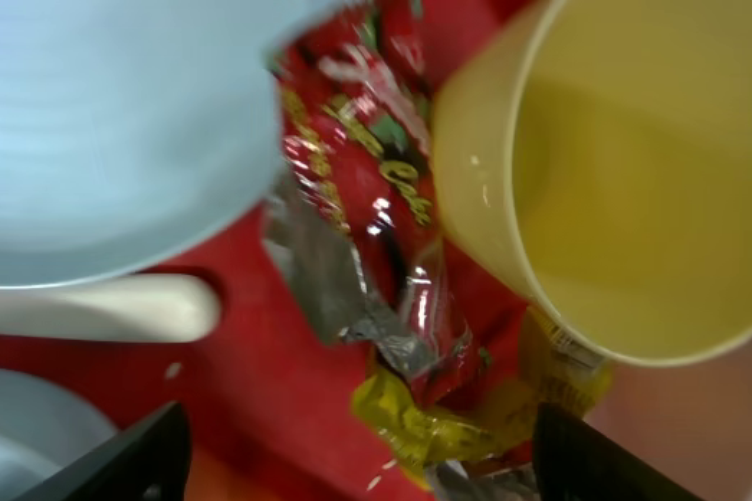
Fingertips: closer than 20 centimetres to the yellow cup near (639, 172)?
yes
hmm, the red tray near (236, 389)... left of my hand or right?
left
How far does the arm still need to advance before the fingertips are even with the red tray near (236, 389) in centimeters? No need to be exact. Say it as you would aloud.
five centimetres
